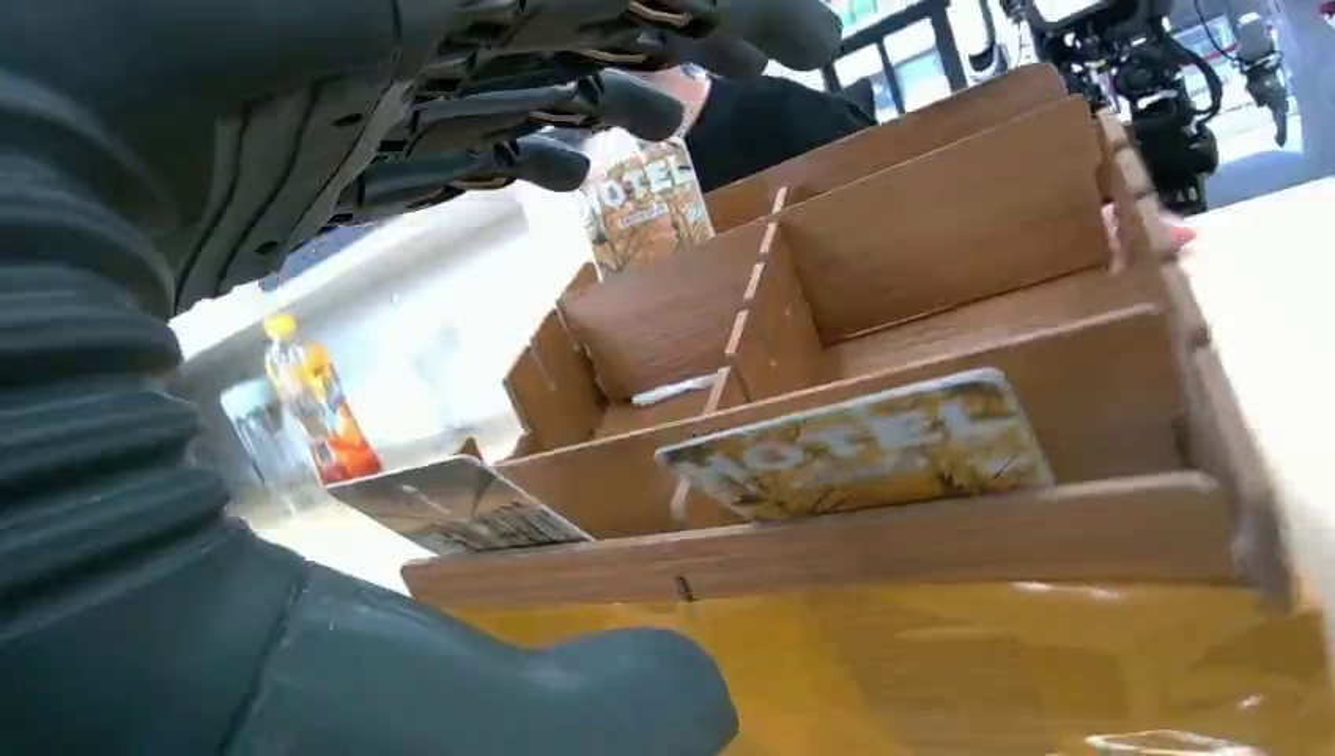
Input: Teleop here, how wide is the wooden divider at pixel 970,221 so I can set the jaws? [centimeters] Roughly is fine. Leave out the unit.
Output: 5
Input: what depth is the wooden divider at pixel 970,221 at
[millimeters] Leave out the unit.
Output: 226
